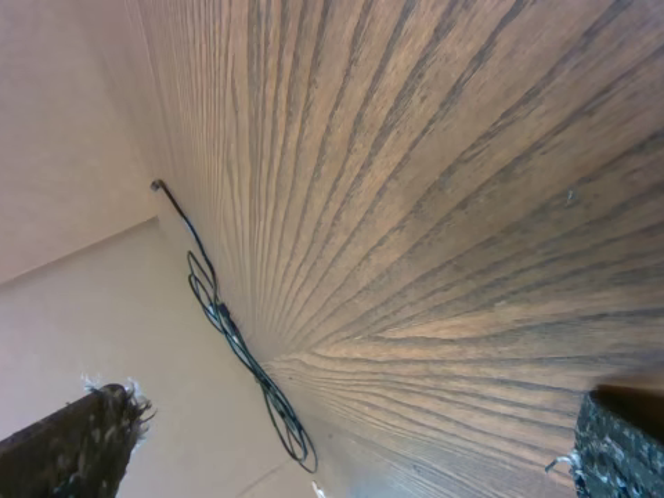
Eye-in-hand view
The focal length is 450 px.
Question: Estimate the true distance between the point at (x=255, y=278) and the point at (x=653, y=62). Roughly is fine.
Answer: about 12 inches

Question: Give the depth of the point at (x=255, y=278) relative to the camera. Roughly is fine.
Answer: about 13 inches

Question: Which sits further from the lens, the point at (x=421, y=186) or the point at (x=198, y=115)?
Answer: the point at (x=198, y=115)

Question: What's the depth of the point at (x=653, y=62) in this frame? Roughly is fine.
Answer: about 2 inches

